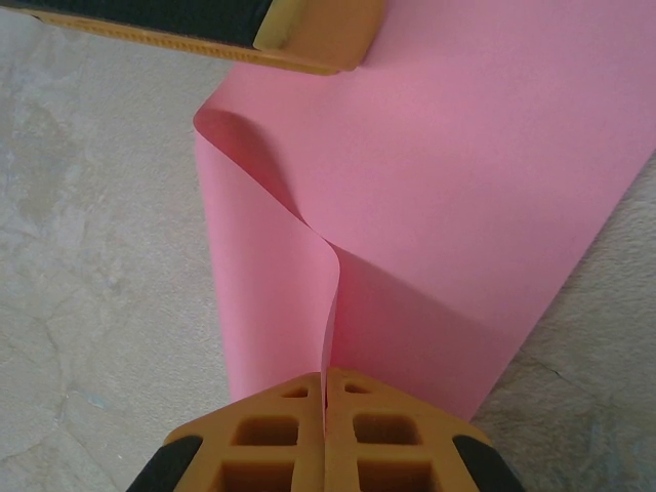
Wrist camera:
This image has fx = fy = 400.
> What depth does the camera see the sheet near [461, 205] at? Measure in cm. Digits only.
8.3
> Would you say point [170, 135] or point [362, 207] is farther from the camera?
point [170, 135]
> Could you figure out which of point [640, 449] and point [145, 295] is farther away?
point [145, 295]
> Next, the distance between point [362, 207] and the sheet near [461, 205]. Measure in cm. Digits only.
2.2
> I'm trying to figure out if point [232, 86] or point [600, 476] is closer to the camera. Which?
point [600, 476]
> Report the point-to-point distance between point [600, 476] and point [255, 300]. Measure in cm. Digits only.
8.0
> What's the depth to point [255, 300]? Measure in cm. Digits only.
10.5
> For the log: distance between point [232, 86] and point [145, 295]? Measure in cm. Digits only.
7.0
